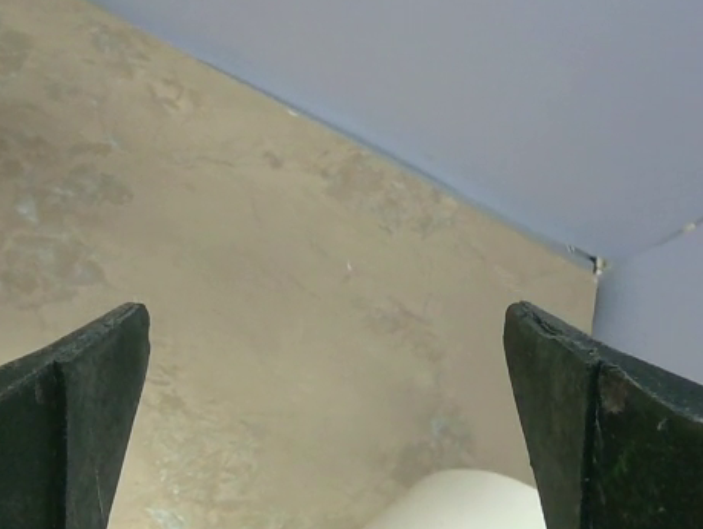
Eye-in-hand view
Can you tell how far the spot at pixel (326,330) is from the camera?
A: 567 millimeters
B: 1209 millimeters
A

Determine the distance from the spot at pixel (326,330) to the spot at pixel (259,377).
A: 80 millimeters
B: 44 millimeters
A

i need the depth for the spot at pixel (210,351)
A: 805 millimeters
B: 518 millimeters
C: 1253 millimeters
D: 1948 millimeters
B

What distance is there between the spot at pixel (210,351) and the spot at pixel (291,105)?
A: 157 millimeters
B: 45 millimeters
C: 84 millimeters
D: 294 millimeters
D

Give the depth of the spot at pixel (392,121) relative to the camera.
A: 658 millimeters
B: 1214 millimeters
A

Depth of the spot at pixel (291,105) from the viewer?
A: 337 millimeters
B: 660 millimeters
B

